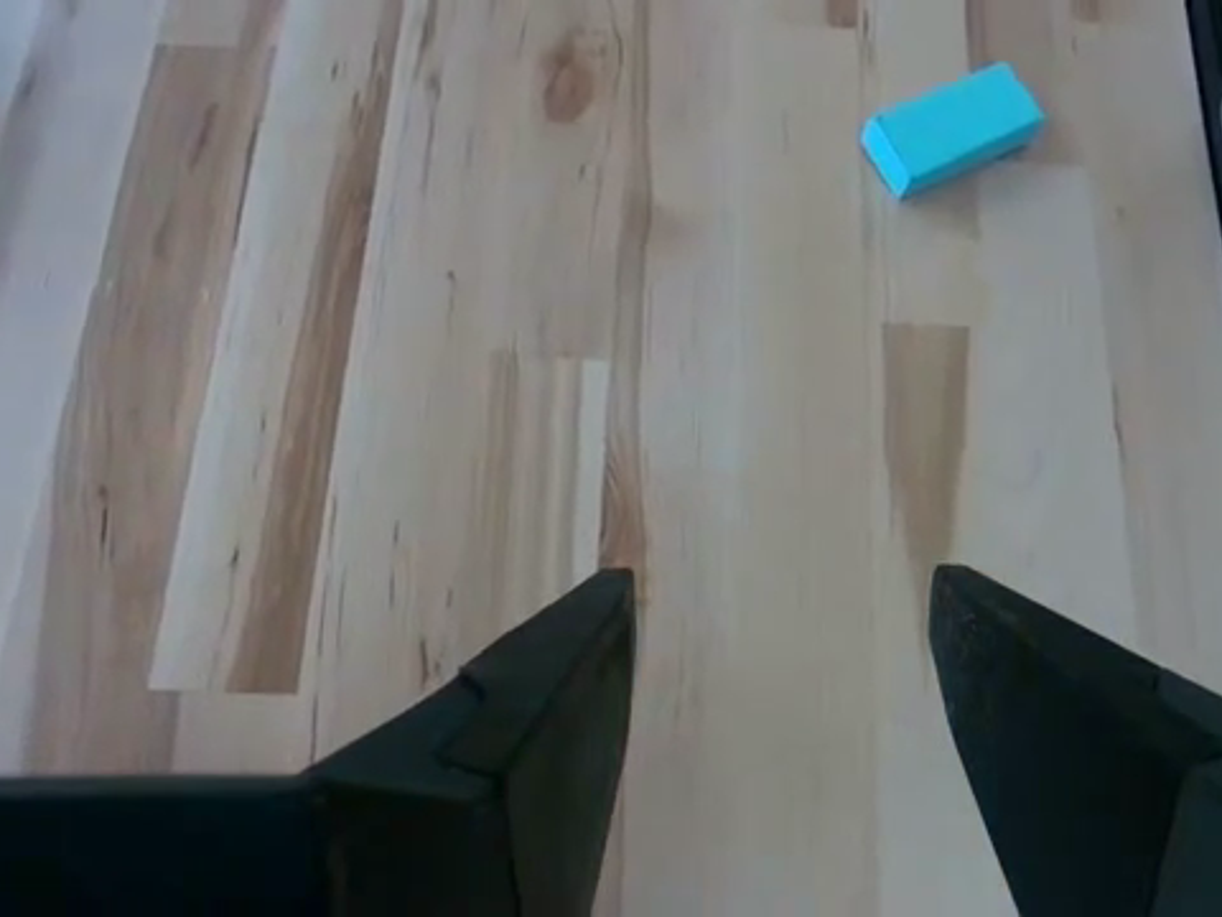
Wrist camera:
Operator: How much does the teal block measure along its longest side, in mm? Just the number.
Robot: 64
Operator: Planning a pinch grasp on the teal block: how wide is it, in mm? Just the number.
Robot: 32
Operator: What's the z-distance of the teal block from the camera, in mm? Just the number.
Robot: 299
